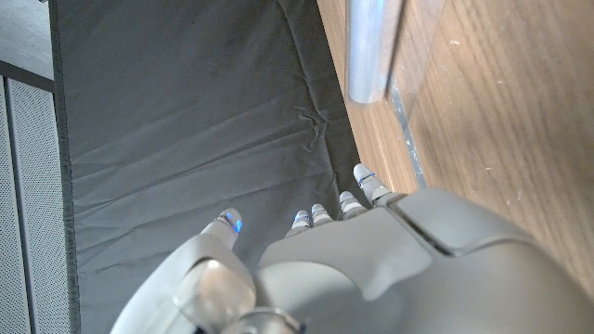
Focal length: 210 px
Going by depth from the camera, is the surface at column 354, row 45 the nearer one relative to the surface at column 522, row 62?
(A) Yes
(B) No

B

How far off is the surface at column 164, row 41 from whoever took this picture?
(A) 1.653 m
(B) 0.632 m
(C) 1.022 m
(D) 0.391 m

B

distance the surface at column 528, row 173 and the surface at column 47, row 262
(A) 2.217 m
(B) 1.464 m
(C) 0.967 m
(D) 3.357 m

C

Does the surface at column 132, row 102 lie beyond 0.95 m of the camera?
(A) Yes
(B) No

B

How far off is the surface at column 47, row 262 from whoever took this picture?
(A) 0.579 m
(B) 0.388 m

A

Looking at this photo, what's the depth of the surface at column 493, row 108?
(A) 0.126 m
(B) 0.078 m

A

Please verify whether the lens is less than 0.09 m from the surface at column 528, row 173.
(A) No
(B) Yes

A

